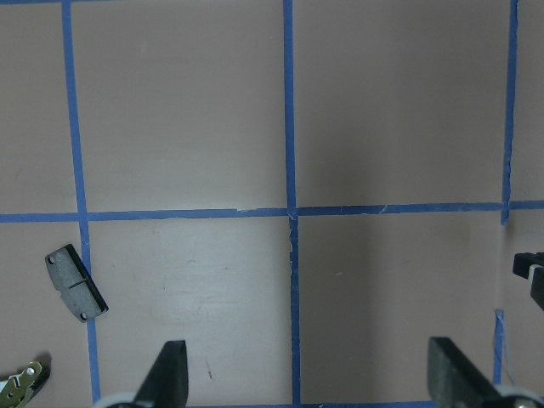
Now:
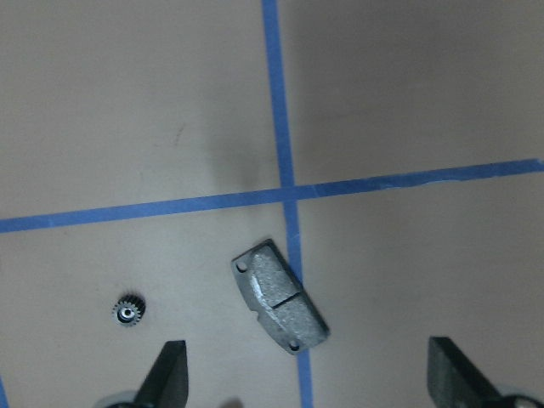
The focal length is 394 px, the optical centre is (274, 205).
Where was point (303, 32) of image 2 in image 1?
[93, 121]
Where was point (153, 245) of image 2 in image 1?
out of view
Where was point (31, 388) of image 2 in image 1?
out of view
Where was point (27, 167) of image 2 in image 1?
out of view
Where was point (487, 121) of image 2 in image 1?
[204, 182]
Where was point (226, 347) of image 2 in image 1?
[39, 314]
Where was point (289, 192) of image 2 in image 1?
[82, 215]
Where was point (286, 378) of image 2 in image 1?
[79, 339]
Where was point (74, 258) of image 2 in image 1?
out of view
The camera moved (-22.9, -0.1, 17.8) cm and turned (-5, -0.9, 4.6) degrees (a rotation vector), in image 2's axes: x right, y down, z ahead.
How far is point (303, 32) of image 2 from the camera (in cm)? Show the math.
Same point in image 1: (93, 121)
Lens distortion: small
With the camera's turn undone = (93, 121) rotated by (5, 0.9, -4.6) degrees = (89, 100)
Disparity in x = 89 - 303 = -214 px
Pixels from centre = 89 - 274 = -185 px
Depth = (focal length × move right - pixels from centre × move ahead) / disparity = (394 × (-22.9) - (-185) × 17.8) / (-214) = (-9022.6 - (-3293)) / (-214) = -5729.6 / (-214) = 26.8 cm
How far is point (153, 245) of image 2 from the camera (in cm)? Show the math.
Same point in image 1: out of view, so can't triangulate
Depth by eye ≈ 29.6 cm
